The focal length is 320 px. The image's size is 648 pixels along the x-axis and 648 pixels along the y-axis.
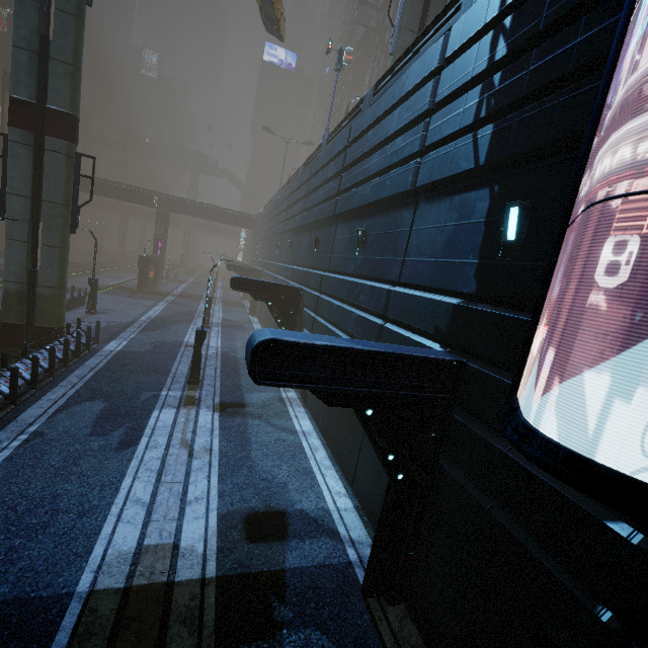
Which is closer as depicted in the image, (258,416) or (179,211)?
(258,416)

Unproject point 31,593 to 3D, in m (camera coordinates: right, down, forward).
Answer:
(-4.72, 4.36, 5.24)

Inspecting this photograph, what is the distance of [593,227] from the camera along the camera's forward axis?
4109mm

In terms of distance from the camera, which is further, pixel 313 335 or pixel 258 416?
pixel 258 416

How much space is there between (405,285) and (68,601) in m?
8.92

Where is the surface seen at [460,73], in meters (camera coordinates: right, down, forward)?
(2.85, -5.24, 6.78)

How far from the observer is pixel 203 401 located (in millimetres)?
13016

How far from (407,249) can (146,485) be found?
8.76 metres

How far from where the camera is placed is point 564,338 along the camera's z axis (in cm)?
405

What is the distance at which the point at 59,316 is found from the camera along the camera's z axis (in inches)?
575

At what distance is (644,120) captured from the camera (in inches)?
143

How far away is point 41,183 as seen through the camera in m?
13.4

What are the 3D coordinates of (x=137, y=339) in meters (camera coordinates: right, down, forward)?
(-10.95, 0.92, 18.98)

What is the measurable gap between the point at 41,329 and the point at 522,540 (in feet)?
60.5

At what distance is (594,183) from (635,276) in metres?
1.39

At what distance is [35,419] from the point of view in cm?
971

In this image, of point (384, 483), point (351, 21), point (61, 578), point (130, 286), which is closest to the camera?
point (61, 578)

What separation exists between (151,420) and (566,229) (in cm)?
1198

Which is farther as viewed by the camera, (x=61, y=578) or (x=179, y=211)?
(x=179, y=211)

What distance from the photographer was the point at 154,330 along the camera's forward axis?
2158 centimetres

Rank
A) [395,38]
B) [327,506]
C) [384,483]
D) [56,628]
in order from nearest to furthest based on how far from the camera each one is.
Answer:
[56,628] → [384,483] → [327,506] → [395,38]

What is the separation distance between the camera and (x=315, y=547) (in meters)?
7.18

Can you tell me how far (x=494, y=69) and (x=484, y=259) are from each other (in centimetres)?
356
